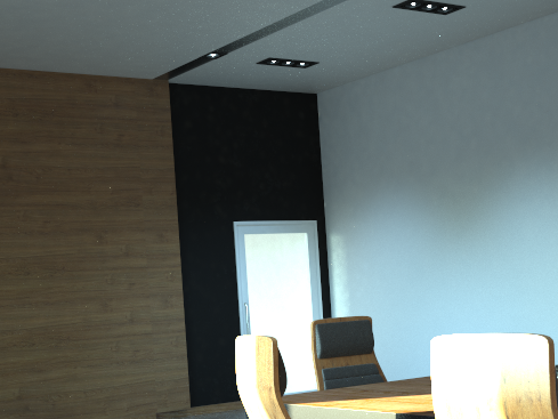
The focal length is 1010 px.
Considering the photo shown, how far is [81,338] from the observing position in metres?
10.3

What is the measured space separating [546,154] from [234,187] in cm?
365

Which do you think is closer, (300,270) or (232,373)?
(232,373)

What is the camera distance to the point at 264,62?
422 inches

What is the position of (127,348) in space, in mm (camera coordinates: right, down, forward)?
(-1609, 1472, 10590)

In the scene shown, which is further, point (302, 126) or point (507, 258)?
point (302, 126)

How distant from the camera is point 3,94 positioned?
1015 centimetres

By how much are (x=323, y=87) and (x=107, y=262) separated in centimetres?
348

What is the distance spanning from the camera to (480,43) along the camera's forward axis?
410 inches

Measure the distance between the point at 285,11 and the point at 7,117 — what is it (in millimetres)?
3099

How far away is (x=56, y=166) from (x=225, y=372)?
3.01 m

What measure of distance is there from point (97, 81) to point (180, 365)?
3160mm

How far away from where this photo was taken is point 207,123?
11.6 m

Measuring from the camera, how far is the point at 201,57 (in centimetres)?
1035

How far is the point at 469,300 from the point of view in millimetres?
10493

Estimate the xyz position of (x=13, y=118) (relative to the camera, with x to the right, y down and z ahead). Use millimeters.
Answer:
(-2658, -907, 10174)

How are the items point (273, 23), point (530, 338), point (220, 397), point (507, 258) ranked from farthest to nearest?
point (220, 397) > point (507, 258) > point (273, 23) > point (530, 338)

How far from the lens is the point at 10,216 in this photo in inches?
395

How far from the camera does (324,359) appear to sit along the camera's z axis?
5.29 metres

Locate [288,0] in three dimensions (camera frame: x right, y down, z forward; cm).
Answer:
(7, -173, 864)

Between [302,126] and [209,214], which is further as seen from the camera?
[302,126]

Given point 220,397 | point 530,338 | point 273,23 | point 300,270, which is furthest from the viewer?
point 300,270

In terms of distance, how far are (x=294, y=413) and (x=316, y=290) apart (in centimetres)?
811
